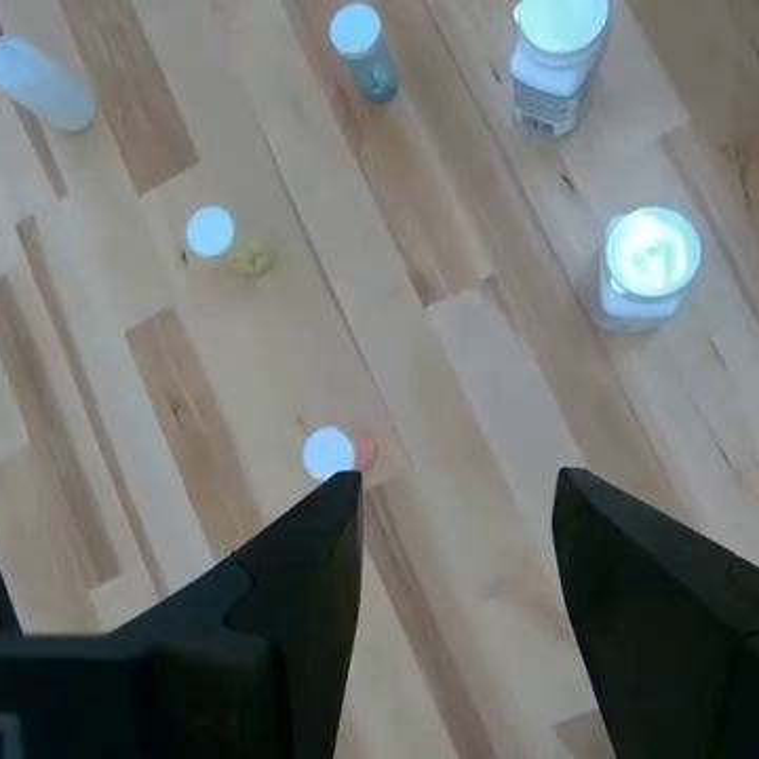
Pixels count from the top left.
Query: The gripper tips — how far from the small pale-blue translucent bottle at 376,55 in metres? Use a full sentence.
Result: Distance from the claw tips to the small pale-blue translucent bottle at 376,55 is estimated at 0.312 m.
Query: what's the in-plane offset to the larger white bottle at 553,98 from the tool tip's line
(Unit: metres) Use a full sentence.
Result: The gripper is lined up with the larger white bottle at 553,98 once it moves 0.065 m right and 0.071 m up.
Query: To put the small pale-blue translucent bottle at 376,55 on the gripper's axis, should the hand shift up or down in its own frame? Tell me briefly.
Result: The gripper should go up.
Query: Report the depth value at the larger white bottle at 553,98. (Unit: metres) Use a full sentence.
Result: The estimated depth of the larger white bottle at 553,98 from the camera is 0.334 m.
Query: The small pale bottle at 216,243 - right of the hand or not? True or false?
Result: False.
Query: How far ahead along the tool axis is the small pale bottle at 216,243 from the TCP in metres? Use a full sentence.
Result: The along-axis distance from the fingertips to the small pale bottle at 216,243 works out to 0.261 m.
